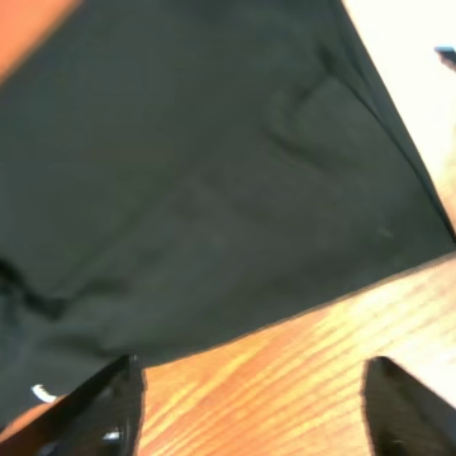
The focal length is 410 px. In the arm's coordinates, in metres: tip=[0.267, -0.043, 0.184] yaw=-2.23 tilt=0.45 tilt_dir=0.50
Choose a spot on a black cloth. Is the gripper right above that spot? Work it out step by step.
Black cloth: pixel (175, 189)
Where the gripper would land: (377, 211)
Gap right in the picture ≈ -0.159 m
Gap up in the picture ≈ 0.003 m
Picture right, in the arm's axes = (cos(yaw), sin(yaw)) = (cos(-2.23), sin(-2.23)) = (-0.612, -0.790)
Picture up, in the arm's axes = (-sin(yaw), cos(yaw)) = (0.790, -0.612)
Move = gap right × picture right + gap up × picture up = -0.159 × (-0.612, -0.790) + 0.003 × (0.790, -0.612) = (0.100, 0.124) m
Target = tip + move = (0.267, -0.043) + (0.100, 0.124) = (0.367, 0.081) m
Distance to move = √(0.100² + 0.124²) = 0.159 m
Lined up (within 0.02 m)? 0.159 ≥ 0.02, so no
